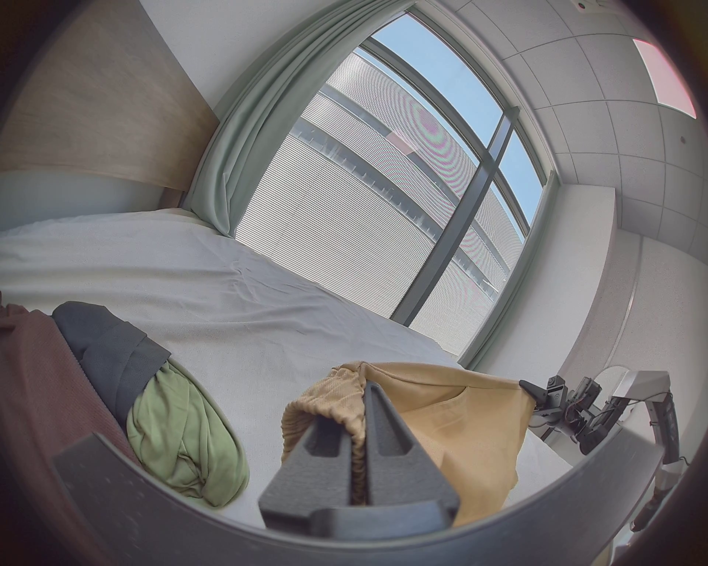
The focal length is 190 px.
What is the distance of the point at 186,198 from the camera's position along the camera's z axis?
2.244ft

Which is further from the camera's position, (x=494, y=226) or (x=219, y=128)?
(x=494, y=226)

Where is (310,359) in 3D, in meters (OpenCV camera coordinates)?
(-0.093, 0.162, 0.388)

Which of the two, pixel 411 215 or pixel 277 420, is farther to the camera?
pixel 411 215

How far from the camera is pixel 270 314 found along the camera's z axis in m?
0.443

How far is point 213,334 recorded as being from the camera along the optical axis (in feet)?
0.875

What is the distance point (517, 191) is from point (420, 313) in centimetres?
167.3

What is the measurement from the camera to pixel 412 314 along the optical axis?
140.9cm

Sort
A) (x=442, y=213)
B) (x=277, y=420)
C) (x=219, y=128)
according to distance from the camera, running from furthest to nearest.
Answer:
1. (x=442, y=213)
2. (x=219, y=128)
3. (x=277, y=420)

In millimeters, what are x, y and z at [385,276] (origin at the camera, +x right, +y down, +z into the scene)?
(225, -57, 1362)

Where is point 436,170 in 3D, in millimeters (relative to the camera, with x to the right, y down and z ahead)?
(625, -854, 1240)

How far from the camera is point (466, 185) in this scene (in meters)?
1.364

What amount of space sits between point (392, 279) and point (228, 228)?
3.613ft

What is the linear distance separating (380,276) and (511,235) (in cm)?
154.2

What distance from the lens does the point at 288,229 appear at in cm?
103.0

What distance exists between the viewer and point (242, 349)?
0.288m

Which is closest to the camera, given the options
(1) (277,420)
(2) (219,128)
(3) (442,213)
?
(1) (277,420)

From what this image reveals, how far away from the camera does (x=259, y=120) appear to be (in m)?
0.652

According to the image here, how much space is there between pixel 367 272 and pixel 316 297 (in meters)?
0.547

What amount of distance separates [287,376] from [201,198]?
880mm

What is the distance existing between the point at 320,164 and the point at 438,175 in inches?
35.14

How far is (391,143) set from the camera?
107.3 centimetres

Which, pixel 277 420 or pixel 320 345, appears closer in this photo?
pixel 277 420
